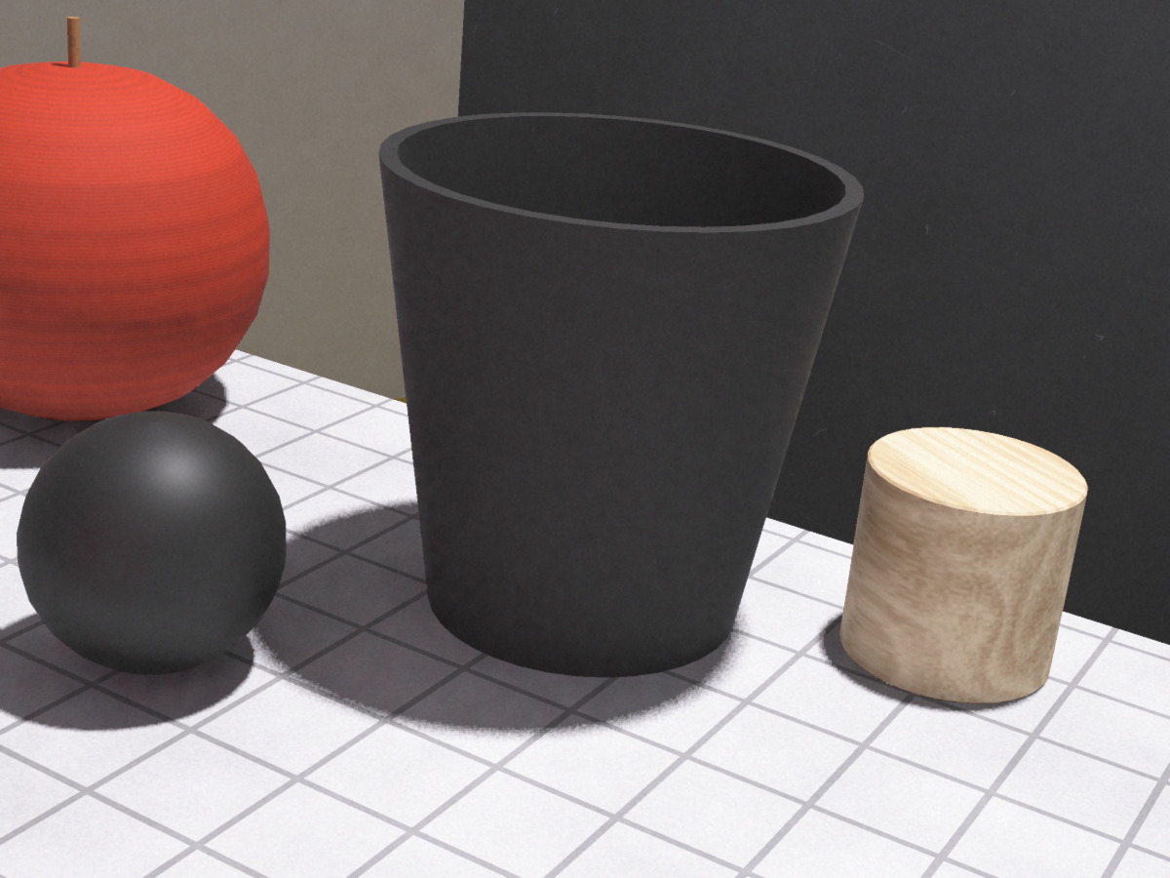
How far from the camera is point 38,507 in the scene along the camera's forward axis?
272mm

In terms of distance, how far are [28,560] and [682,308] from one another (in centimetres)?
10.8

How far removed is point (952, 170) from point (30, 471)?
1.228 feet

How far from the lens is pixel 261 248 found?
0.378 metres

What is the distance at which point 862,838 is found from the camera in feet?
0.861

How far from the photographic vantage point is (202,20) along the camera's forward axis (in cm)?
256.6

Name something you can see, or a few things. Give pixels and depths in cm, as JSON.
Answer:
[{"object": "cylinder", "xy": [960, 564], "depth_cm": 29.3}, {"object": "cup", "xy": [603, 371], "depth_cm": 27.0}]

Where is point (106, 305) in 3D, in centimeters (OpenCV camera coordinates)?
(-9.5, -2.6, 34.8)

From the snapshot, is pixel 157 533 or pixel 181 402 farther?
pixel 181 402

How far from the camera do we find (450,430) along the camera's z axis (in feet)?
0.945

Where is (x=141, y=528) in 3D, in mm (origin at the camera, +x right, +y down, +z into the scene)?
(-67, 14, 265)

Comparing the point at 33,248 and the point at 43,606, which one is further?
the point at 33,248

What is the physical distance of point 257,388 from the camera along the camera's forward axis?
0.413 m

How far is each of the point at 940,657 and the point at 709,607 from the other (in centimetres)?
4.0

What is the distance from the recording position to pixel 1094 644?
12.89 inches

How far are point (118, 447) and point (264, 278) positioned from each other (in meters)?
0.118

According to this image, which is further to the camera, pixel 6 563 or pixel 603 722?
pixel 6 563

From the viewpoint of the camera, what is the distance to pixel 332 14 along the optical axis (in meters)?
2.656
